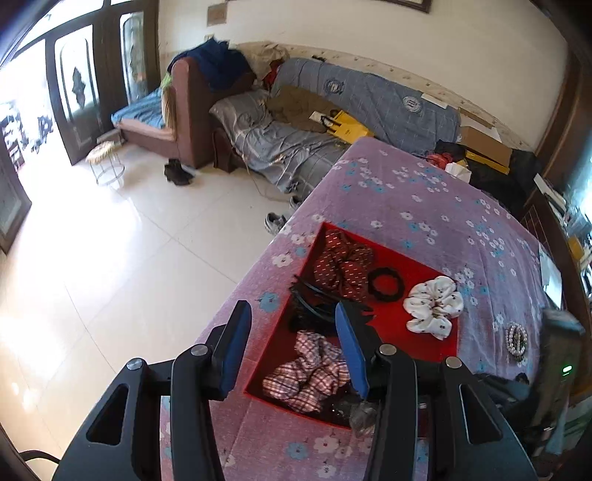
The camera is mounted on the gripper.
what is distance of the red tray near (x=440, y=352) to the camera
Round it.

About 24 cm

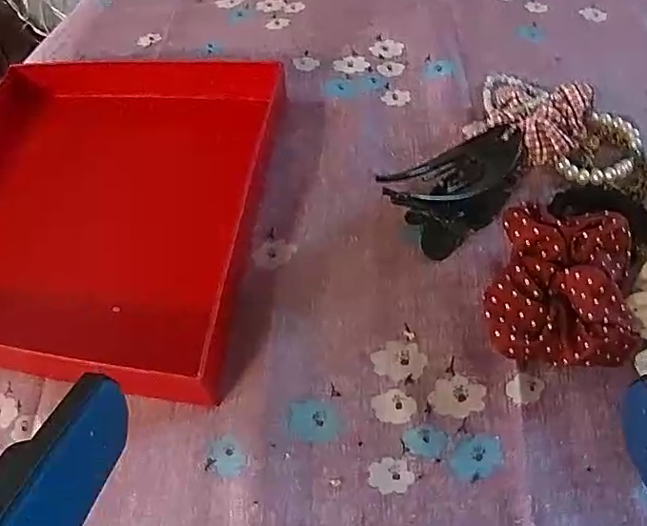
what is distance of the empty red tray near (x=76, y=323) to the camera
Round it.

About 31 cm

